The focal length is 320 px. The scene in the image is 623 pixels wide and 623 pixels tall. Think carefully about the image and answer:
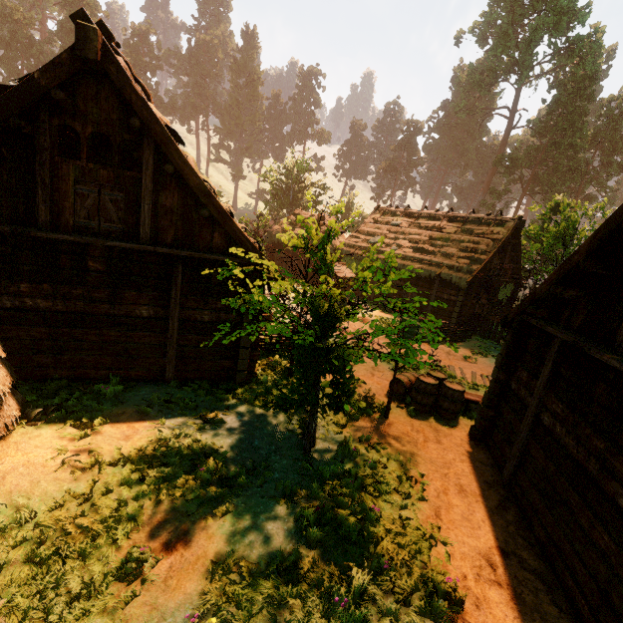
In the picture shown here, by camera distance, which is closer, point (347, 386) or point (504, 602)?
point (504, 602)

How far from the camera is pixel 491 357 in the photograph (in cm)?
1688

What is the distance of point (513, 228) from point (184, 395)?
22472mm

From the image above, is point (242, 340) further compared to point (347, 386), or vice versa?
point (242, 340)

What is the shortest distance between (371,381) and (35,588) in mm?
9533

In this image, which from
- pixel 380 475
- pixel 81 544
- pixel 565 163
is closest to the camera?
pixel 81 544

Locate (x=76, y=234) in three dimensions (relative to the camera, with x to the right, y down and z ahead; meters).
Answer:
(-5.52, -1.81, 7.46)

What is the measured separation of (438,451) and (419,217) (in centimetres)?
2216

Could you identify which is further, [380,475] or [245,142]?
[245,142]

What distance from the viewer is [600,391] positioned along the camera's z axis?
526cm

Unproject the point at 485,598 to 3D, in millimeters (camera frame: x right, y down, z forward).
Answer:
(2621, 4310, 4834)

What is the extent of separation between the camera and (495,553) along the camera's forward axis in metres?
5.60

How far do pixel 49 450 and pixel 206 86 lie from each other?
2804 inches

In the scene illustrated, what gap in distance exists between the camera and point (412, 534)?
5.61 m

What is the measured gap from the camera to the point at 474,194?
6248 cm

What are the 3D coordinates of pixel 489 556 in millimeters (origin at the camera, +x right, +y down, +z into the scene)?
(3066, 4209, 5521)

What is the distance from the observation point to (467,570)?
5.21 meters

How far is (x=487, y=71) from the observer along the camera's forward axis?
4624 cm

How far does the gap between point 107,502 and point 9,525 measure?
116cm

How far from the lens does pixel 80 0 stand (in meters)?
44.7

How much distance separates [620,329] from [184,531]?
26.4 feet

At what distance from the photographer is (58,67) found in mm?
6299

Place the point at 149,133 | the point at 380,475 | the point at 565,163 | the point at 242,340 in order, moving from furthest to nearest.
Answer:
the point at 565,163 > the point at 242,340 > the point at 149,133 > the point at 380,475
